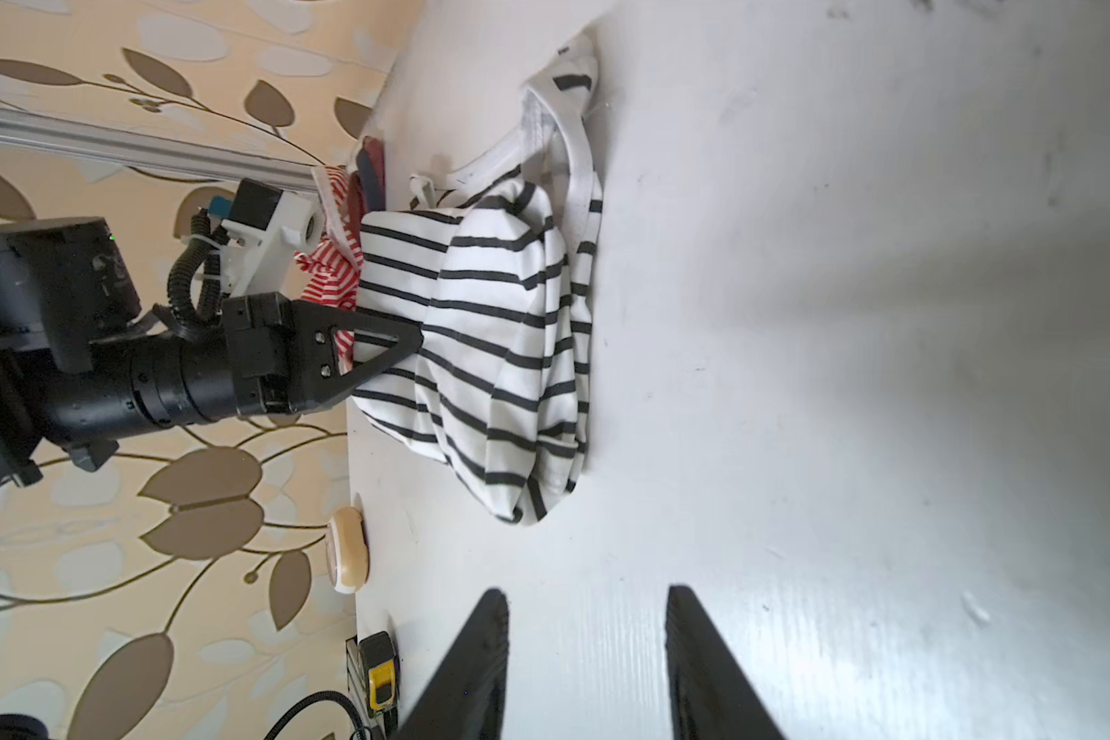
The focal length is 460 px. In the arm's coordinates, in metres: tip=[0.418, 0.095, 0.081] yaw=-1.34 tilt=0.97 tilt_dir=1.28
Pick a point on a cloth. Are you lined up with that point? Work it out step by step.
Cloth: at (477, 267)
Spot straight below the gripper: (768, 528)
Gap right in the picture: about -0.165 m
Gap up in the picture: about 0.092 m
Picture right, in the arm's axes = (cos(yaw), sin(yaw)) = (cos(-1.34), sin(-1.34)) = (0.229, -0.973)
Picture up, in the arm's axes = (-sin(yaw), cos(yaw)) = (0.973, 0.229)
Move = gap right * picture right + gap up * picture up = -0.165 * (0.229, -0.973) + 0.092 * (0.973, 0.229) = (0.052, 0.182) m
New position = tip + move = (0.418, 0.095) + (0.052, 0.182) = (0.470, 0.277) m
Length of the move = sqrt(0.052^2 + 0.182^2) = 0.189 m
Lined up (within 0.02 m)? 0.189 >= 0.02, so no
